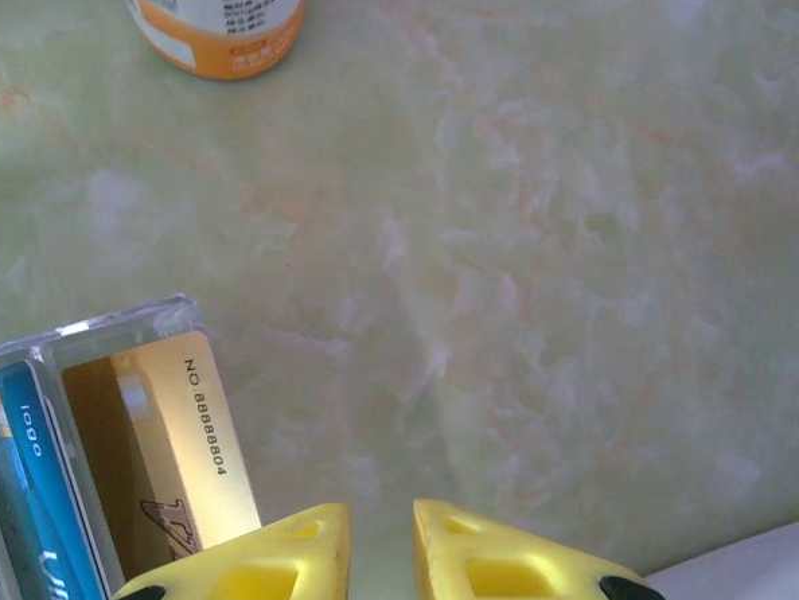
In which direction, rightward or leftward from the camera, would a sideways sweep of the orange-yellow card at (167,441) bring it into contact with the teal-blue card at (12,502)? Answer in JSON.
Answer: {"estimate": "leftward"}
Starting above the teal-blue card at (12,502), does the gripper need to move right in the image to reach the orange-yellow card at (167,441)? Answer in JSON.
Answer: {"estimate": "yes"}
